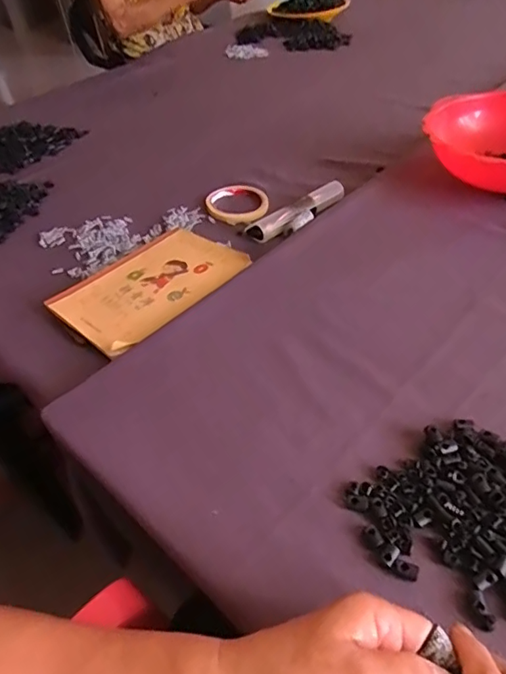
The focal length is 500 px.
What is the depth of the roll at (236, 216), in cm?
74.9
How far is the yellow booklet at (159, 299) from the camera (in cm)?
60.3
